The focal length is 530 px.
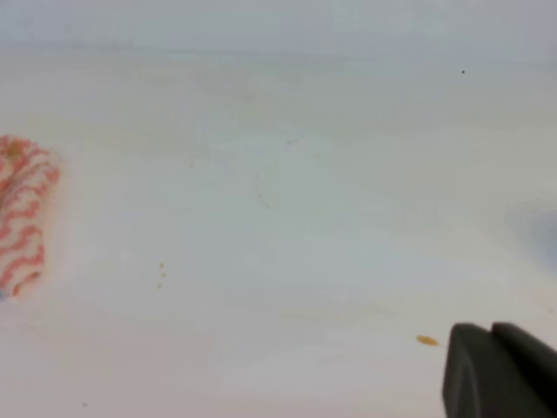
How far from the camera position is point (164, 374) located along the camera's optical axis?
0.266 metres

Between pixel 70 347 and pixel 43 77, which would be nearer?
pixel 70 347

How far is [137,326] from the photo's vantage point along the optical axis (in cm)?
28.7

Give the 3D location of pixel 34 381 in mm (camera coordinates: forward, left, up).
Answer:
(259, 114, -76)

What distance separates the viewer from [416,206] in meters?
0.360

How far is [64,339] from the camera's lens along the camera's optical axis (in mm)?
278

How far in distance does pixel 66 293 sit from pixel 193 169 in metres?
0.134

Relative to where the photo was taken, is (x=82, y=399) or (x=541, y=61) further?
(x=541, y=61)

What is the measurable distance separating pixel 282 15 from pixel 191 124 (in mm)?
148

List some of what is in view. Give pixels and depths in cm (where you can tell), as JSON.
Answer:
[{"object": "rag", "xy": [22, 212]}, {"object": "small orange drop", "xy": [426, 340], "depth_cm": 27.9}]

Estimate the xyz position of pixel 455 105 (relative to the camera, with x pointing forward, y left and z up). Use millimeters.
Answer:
(459, -161, 102)

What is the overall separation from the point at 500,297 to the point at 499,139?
171mm

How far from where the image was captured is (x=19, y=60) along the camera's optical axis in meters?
0.482

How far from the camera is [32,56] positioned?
49.0 centimetres

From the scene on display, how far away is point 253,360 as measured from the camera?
0.890 feet

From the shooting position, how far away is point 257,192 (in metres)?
0.370

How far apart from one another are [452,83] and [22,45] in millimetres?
402
